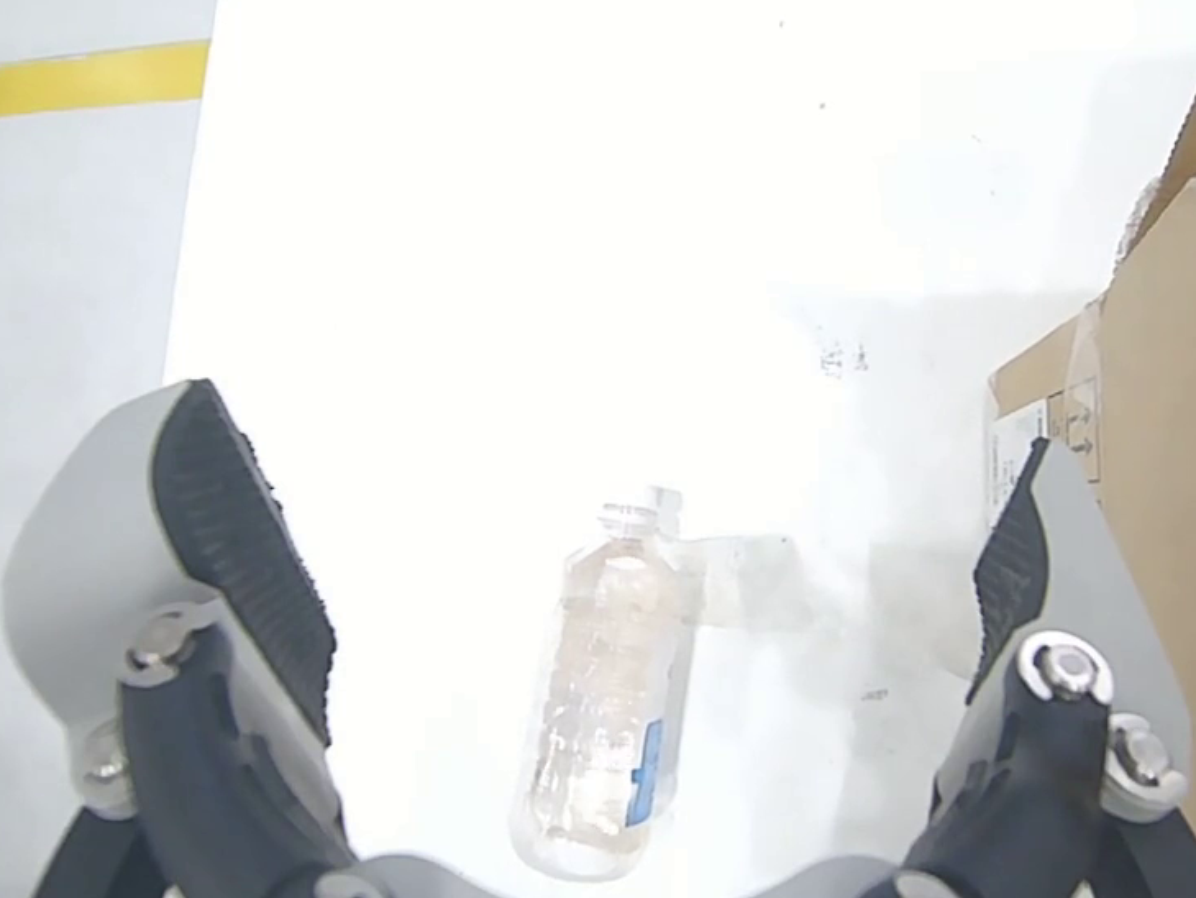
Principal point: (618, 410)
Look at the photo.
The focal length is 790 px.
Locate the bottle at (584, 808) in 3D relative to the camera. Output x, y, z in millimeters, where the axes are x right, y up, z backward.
-25, -209, -404
